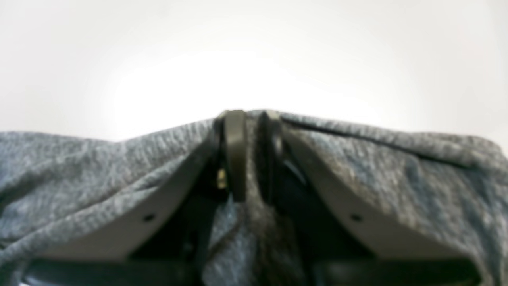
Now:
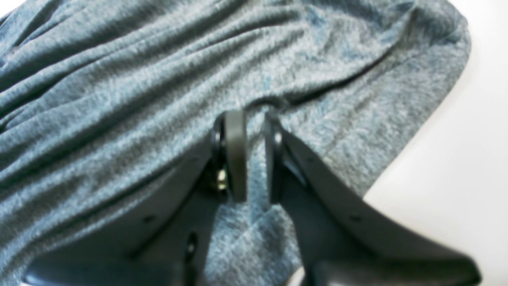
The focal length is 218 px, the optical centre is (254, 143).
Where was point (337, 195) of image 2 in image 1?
on the gripper
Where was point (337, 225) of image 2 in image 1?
on the gripper
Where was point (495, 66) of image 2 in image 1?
out of view
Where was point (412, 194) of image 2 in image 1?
out of view
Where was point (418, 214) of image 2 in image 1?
out of view
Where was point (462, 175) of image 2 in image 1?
out of view
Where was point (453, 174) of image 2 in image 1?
out of view
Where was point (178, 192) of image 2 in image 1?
on the gripper
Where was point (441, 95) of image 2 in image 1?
out of view
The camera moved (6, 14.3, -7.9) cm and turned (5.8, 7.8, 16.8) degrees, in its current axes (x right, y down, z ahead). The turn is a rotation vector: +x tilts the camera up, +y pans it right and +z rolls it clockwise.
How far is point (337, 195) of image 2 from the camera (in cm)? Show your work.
Same point in image 1: it moves with the camera, so can't triangulate
Depth ~ 6.5 cm
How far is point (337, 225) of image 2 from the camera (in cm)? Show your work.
Same point in image 1: it moves with the camera, so can't triangulate
Depth ~ 5.5 cm
